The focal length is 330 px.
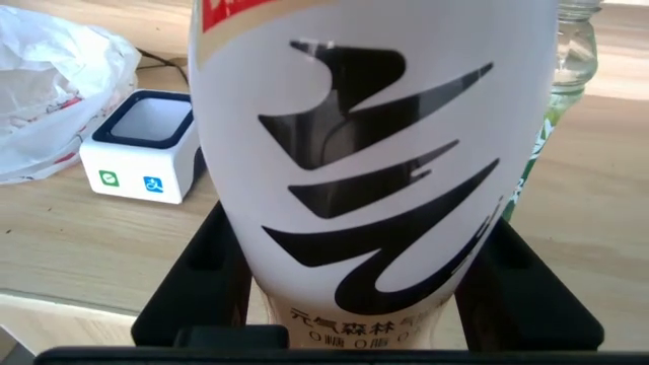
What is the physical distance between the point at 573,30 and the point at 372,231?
0.693 ft

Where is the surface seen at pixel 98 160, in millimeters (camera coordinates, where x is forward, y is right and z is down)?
(313, -212, -22)

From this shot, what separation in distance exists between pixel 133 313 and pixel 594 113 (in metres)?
0.672

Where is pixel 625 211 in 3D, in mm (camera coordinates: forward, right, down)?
(363, 330, 30)

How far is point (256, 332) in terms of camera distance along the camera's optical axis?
0.205 feet

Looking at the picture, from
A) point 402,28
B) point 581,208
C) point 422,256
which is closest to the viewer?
point 402,28

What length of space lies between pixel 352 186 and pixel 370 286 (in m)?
0.027

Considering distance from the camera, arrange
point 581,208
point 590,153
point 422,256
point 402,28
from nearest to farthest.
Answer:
point 402,28, point 422,256, point 581,208, point 590,153

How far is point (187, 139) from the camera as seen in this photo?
322mm

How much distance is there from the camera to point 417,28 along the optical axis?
0.047 meters

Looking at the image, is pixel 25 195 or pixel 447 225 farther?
pixel 25 195

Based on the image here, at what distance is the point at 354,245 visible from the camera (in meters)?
0.066

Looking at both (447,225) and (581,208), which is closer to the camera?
(447,225)

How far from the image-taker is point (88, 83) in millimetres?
488

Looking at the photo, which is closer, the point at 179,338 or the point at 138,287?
the point at 179,338

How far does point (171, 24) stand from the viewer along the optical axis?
62.0 centimetres

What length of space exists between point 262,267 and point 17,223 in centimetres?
35.6

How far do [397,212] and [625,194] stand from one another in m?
0.467

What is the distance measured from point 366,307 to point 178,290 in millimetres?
43

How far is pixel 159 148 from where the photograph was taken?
0.307 metres

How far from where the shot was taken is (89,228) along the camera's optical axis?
0.309m

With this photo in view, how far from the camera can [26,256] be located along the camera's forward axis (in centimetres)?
28.5

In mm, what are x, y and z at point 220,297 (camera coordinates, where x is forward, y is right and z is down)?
(74, -23, 25)
